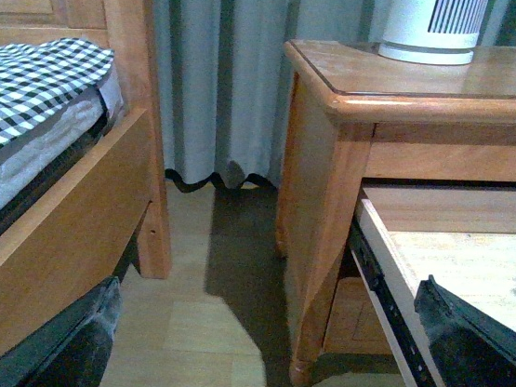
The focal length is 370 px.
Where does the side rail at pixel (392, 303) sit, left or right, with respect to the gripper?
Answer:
right
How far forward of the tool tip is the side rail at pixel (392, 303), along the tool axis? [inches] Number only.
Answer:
6.5
